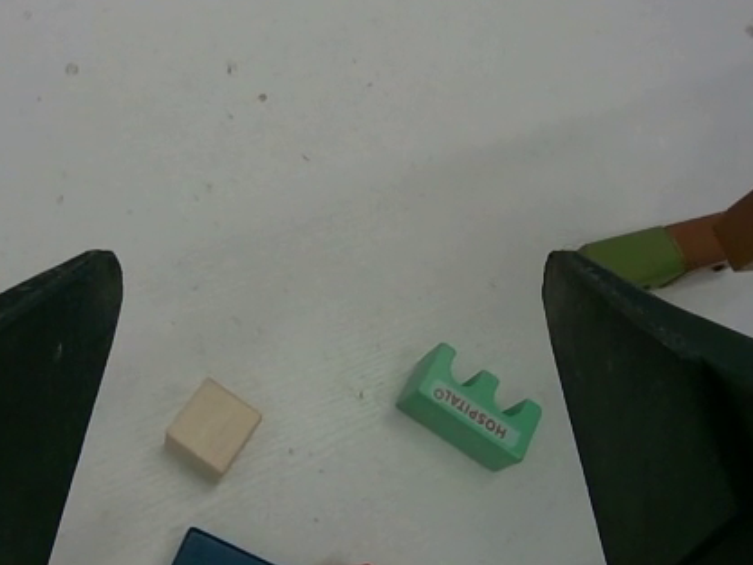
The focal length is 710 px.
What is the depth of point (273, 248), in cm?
37.6
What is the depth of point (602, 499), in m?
0.12
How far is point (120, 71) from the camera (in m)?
0.41
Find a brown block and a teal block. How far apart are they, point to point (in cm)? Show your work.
Brown block: pixel (696, 237), depth ≈ 41.7 cm
Teal block: pixel (457, 412), depth ≈ 32.8 cm
Offset across the image ≈ 17.1 cm
Depth offset = 41.7 - 32.8 = 8.9 cm
Straight-line distance = sqrt(offset across the image^2 + depth offset^2) = sqrt(17.1^2 + 8.9^2) = 19.3 cm
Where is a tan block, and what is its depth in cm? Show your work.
Pixel: (213, 426)
Opposite edges: (188, 462), (235, 396)
Size in pixels = sqrt((235 - 188)^2 + (462 - 396)^2) = 81 px
True size ≈ 3.2 cm
Depth = focal length * true size / size in pixels = 710 * 3.2 / 81 = 28.0 cm
